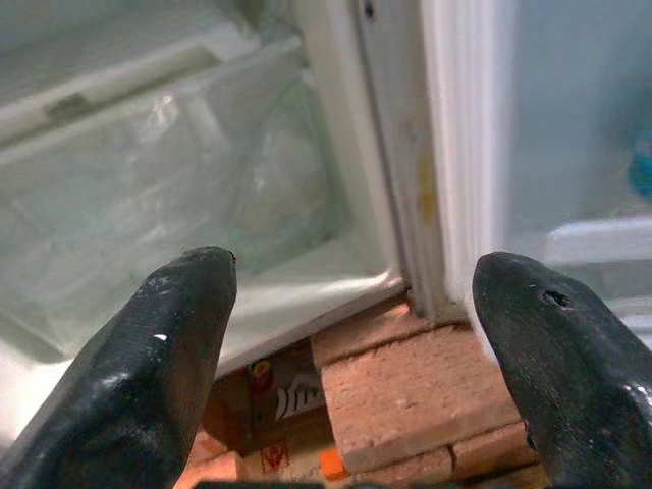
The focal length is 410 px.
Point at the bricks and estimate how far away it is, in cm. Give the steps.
Pixel: (408, 387)
Edge pixels: (399, 343), (433, 448)
Size in pixels = sqrt((433 - 399)^2 + (448 - 343)^2) = 110 px
True size ≈ 10.2 cm
Distance from the camera = focal length * true size / size in pixels = 410 * 10.2 / 110 = 38.0 cm
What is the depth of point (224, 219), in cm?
41.9
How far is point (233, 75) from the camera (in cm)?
33.0
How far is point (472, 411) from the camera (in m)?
0.368
